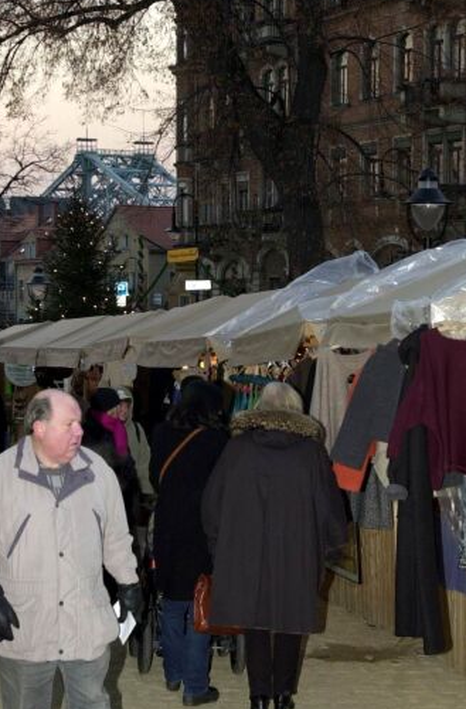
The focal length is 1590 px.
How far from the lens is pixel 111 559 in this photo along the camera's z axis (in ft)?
20.8

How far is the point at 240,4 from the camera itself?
870 inches

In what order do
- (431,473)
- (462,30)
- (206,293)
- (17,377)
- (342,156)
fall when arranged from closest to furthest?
1. (431,473)
2. (17,377)
3. (342,156)
4. (462,30)
5. (206,293)

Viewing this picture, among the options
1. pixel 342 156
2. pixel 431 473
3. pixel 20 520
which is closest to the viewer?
pixel 20 520

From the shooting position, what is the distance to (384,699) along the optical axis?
856 centimetres

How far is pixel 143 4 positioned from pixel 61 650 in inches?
681

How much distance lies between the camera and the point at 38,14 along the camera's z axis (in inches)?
871

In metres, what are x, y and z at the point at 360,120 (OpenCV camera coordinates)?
(3.99, -7.32, 49.69)

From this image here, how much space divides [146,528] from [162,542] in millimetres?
1462

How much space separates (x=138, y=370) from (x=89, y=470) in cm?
1269

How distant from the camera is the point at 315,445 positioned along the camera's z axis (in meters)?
8.16

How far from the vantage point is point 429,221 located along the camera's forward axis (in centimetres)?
1664

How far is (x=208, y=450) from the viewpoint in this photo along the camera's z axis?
8780 millimetres

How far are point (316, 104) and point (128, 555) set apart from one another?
56.0 feet

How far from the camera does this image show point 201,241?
192 ft

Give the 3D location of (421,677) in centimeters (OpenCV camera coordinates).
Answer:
(108, 185, 916)

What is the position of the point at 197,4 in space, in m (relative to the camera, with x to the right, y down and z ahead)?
(-0.47, -4.68, 21.16)

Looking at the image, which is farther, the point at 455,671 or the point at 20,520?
the point at 455,671

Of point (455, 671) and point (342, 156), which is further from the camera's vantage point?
point (342, 156)

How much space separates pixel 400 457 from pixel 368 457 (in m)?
0.90

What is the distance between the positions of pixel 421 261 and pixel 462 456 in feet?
11.0

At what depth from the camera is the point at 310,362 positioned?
38.7ft

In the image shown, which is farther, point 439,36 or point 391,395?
point 439,36
